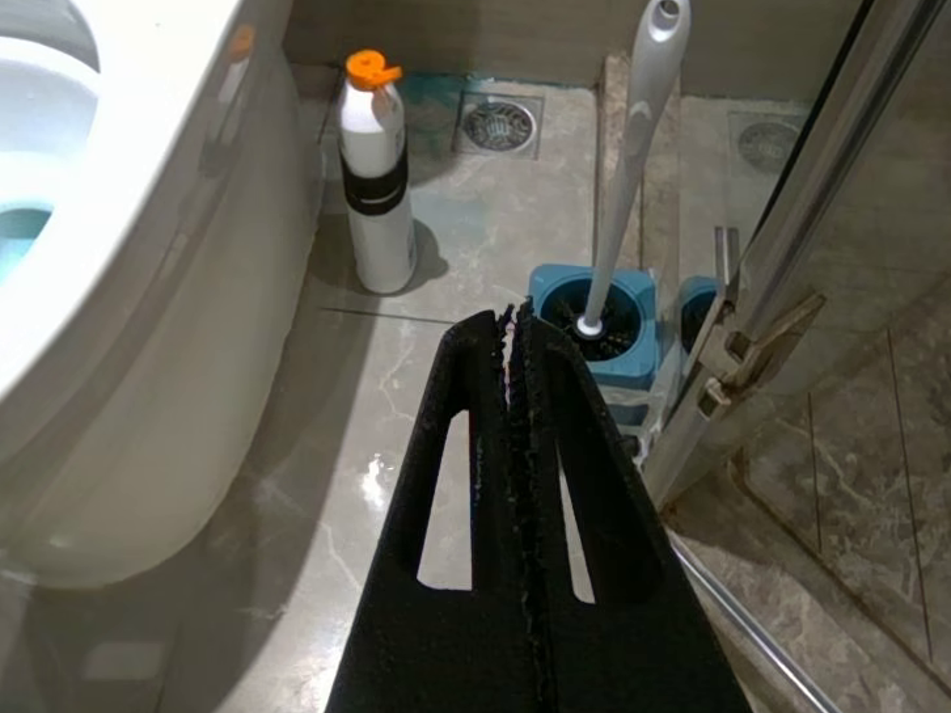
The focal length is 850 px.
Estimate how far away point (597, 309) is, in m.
0.64
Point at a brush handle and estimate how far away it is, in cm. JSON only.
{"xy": [663, 25], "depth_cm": 43.1}
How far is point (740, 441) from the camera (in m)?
0.67
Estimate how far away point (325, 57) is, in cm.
104.6
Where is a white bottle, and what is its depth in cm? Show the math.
Position in the image: (372, 108)
Edge pixels: (343, 174), (407, 169)
Apparent span = √((407 - 343)² + (174 - 169)²) = 64 px
Real span ≈ 5.6 cm
Distance from the camera = focal length · real span / apparent span = 850 · 5.6 / 64 = 74.4 cm
